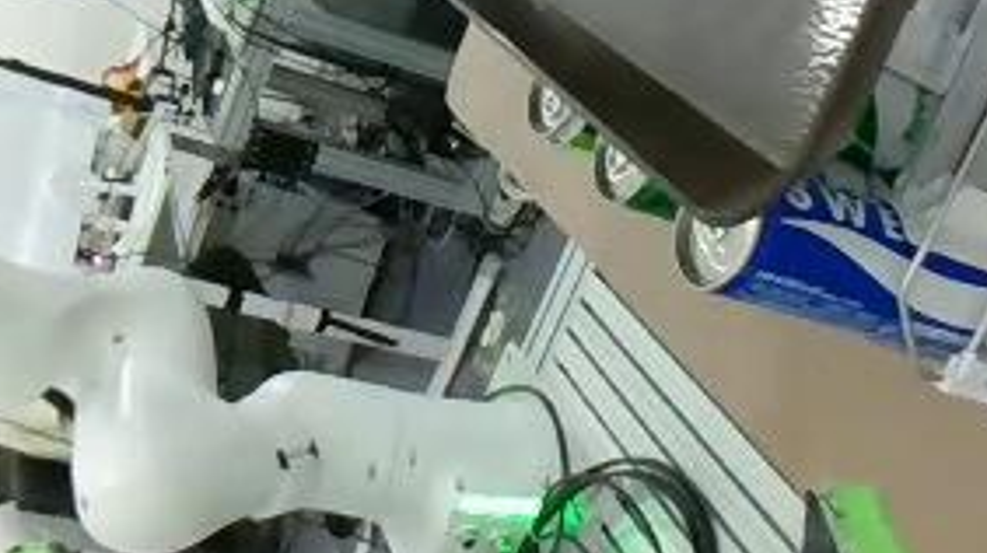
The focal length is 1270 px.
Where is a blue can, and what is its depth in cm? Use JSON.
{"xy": [831, 257], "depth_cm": 44.6}
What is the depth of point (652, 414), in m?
0.964
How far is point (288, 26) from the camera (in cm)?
263.0
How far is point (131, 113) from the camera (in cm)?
292.9
